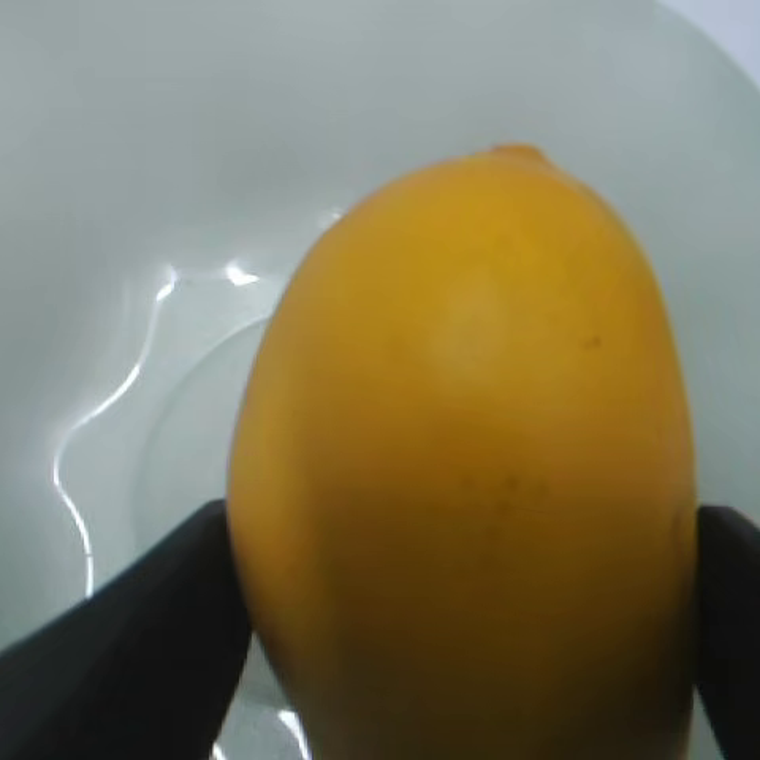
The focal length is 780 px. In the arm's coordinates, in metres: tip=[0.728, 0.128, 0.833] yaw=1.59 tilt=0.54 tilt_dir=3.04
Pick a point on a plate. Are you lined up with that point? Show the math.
Plate: at (149, 157)
Going straight down, the gripper lands at: (464, 556)
Error right in the image ~ -0.061 m
Error up in the image ~ 0.075 m
Image right, in the arm's axes = (cos(yaw), sin(yaw)) = (cos(1.59), sin(1.59)) = (-0.019, 1.000)
Image up, in the arm's axes = (-sin(yaw), cos(yaw)) = (-1.000, -0.019)
Move = error right * image right + error up * image up = -0.061 * (-0.019, 1.000) + 0.075 * (-1.000, -0.019) = (-0.074, -0.062) m
New position = tip + move = (0.728, 0.128) + (-0.074, -0.062) = (0.654, 0.066) m
Distance to move = sqrt((-0.074)**2 + (-0.062)**2) = 0.097 m
Lined up (within 0.02 m)? 0.097 >= 0.02, so no
